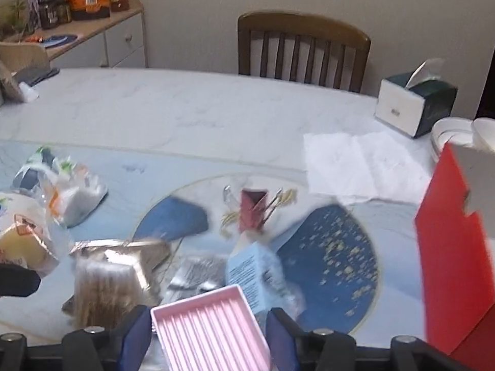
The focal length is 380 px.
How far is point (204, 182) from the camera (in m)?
0.45
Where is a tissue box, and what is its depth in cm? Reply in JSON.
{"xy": [412, 111], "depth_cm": 51.6}
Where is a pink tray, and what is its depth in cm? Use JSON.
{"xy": [214, 345], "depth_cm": 14.6}
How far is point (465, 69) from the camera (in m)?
1.06
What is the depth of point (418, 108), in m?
0.51
